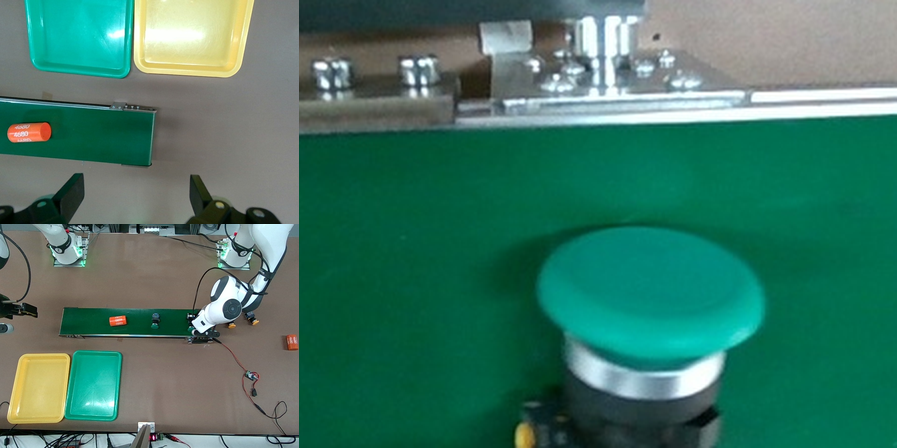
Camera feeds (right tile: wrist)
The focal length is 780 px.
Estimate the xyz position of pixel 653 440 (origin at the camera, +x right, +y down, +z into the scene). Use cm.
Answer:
(1.0, 4.1, 14.2)

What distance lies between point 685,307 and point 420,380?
0.057 metres

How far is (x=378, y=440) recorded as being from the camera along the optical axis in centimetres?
15.9

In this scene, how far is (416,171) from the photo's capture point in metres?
0.141

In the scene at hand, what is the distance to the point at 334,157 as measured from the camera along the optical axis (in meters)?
0.139

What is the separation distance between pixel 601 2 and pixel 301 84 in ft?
0.205

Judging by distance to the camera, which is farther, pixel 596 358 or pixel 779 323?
pixel 779 323

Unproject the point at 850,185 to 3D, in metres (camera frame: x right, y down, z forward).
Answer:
(0.050, -0.008, 0.152)

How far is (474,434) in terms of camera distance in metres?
0.161

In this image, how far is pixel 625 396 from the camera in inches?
5.46

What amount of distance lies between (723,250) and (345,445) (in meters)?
0.086

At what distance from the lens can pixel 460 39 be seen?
0.202 metres

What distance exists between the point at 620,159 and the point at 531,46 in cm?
7.1

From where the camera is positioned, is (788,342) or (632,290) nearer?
(632,290)

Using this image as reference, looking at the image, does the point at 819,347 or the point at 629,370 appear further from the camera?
the point at 819,347

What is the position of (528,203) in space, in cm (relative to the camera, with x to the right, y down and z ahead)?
(-1.3, -0.4, 14.6)

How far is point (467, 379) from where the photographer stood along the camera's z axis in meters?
0.156

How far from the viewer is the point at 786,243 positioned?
155 millimetres

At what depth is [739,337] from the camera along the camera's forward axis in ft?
0.448

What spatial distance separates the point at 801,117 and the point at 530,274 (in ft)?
0.197

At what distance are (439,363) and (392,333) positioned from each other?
0.011 meters
